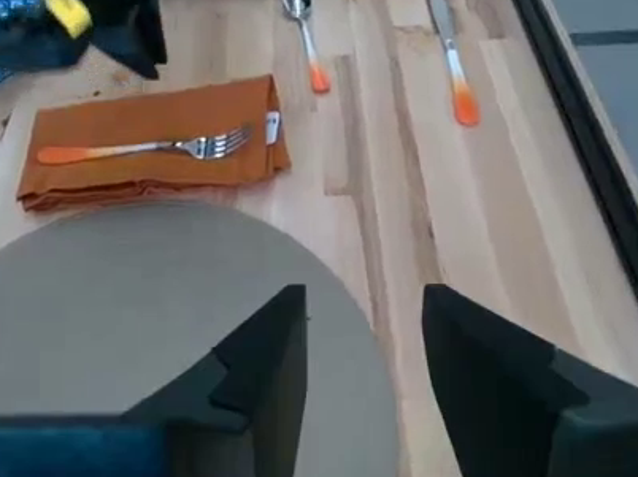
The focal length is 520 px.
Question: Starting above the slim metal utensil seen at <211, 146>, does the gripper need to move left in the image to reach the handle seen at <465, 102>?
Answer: no

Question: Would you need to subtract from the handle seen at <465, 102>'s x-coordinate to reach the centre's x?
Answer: yes

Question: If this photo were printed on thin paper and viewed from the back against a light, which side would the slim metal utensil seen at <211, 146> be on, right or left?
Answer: right

